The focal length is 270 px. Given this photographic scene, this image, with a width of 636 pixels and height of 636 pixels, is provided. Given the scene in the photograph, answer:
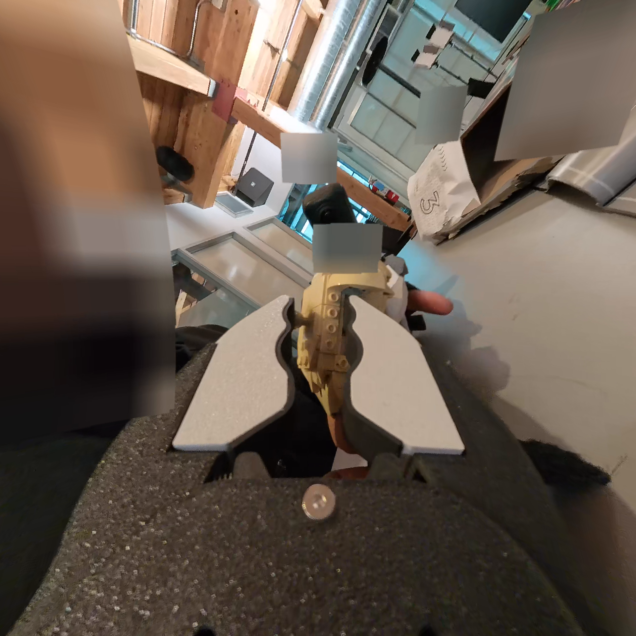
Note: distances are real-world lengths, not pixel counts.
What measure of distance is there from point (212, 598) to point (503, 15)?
5.943 m

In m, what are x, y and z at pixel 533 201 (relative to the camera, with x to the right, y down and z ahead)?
(0.208, -0.113, 0.257)

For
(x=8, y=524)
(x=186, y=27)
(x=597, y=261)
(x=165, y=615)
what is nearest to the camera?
(x=165, y=615)

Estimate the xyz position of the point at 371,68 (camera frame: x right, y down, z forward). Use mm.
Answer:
(558, -2618, 2803)

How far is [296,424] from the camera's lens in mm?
311

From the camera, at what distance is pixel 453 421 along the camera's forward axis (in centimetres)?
6.9

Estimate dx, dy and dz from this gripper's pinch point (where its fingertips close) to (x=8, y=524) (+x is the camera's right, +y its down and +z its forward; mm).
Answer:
(-196, 141, 25)

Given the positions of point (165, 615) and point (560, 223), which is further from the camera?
point (560, 223)

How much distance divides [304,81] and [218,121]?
1.810 meters

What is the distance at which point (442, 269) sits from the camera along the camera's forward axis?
36.9cm

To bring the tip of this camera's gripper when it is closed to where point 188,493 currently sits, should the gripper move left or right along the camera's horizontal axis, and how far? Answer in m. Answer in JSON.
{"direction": "left", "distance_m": 0.024}

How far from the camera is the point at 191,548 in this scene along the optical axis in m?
0.044

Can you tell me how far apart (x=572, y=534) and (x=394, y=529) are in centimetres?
9.1

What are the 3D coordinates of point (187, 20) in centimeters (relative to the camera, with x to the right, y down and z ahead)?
(-122.9, -280.6, 251.5)

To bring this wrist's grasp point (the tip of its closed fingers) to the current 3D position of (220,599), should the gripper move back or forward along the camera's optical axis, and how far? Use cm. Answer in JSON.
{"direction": "back", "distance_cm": 10.5}

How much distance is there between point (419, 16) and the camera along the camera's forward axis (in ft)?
14.637

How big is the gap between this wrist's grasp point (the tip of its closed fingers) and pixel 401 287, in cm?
7.9

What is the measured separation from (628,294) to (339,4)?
5.173m

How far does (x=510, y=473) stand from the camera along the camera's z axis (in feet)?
0.192

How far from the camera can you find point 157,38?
7.875 feet

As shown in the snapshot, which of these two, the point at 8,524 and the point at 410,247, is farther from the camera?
the point at 410,247

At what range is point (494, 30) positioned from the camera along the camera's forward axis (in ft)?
12.050

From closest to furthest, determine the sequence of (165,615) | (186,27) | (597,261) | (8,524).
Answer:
(165,615) < (597,261) < (8,524) < (186,27)

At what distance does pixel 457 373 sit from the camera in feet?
0.648

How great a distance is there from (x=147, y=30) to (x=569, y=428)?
3697 mm

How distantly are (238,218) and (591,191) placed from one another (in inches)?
164.29
